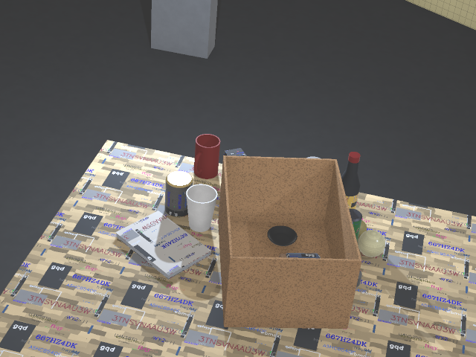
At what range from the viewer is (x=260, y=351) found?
2031mm

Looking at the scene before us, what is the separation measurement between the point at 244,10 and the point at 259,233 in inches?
118.23

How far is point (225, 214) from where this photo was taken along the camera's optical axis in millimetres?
2129

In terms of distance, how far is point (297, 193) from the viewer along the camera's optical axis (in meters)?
2.35

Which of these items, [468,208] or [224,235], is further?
[468,208]

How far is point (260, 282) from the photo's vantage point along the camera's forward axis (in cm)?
200.5

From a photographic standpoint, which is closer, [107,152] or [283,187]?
[283,187]

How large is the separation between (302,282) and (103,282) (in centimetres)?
51.3

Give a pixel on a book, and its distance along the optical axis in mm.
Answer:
(163, 244), 2287 mm

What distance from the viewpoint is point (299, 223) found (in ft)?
7.93

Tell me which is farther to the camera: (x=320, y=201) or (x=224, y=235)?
(x=320, y=201)

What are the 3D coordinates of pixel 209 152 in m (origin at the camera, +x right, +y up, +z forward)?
(-0.082, 0.076, 2.500)

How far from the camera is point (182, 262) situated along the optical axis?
223.5 cm

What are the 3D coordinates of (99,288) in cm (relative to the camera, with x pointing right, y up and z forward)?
(-34.3, -27.2, 215.9)

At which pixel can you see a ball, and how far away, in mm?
(371,243), 2285 mm

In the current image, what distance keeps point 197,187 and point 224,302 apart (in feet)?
1.31

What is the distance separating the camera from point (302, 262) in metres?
1.98

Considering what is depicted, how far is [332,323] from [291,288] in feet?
0.52

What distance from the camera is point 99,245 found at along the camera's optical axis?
2288 mm
